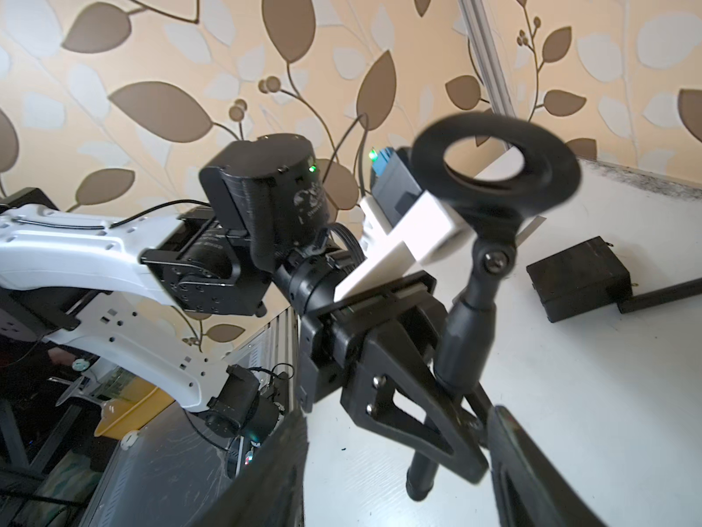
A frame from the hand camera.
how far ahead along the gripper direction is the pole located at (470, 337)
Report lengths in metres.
0.044 m
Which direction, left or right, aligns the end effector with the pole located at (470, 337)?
Right
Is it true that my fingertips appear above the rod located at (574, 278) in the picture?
No
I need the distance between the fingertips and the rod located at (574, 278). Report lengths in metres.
0.360 m
